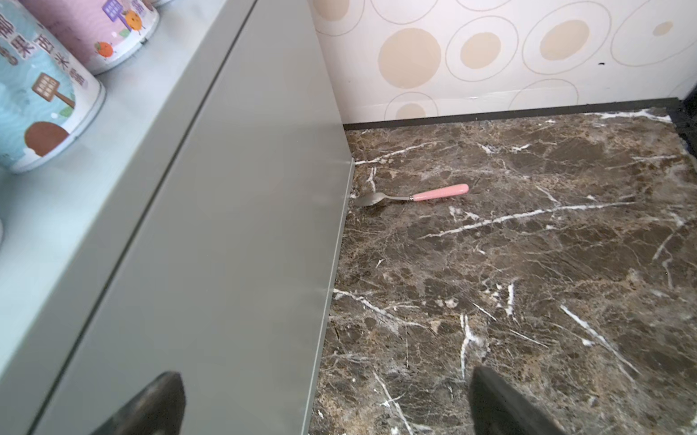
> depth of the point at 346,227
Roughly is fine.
Approx. 51 centimeters.
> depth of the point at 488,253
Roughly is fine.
Approx. 44 centimeters.
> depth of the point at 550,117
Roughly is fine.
Approx. 53 centimeters.
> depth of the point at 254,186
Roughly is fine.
Approx. 24 centimeters.
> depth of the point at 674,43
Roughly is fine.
Approx. 45 centimeters.
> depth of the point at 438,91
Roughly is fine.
Approx. 57 centimeters.
